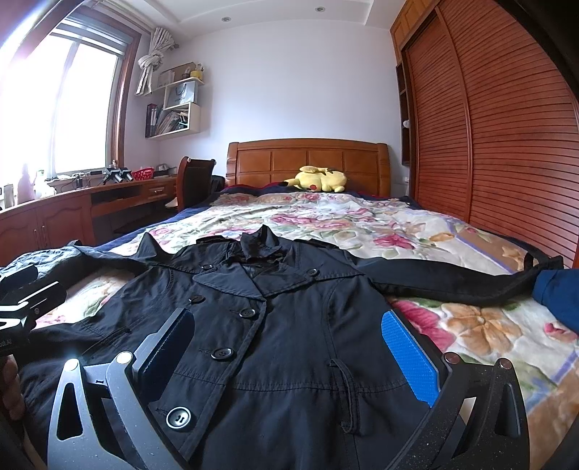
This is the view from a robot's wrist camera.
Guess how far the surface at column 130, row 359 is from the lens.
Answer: About 64 millimeters from the camera.
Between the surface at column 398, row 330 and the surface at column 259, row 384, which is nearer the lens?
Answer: The surface at column 398, row 330 is closer to the camera.
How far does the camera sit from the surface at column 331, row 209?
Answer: Somewhere near 1286 millimeters.
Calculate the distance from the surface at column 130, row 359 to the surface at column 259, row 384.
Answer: Best guess: 131 millimeters.
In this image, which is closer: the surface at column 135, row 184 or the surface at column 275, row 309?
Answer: The surface at column 275, row 309 is the nearer one.
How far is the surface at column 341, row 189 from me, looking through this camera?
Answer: I'd estimate 1527 millimeters.
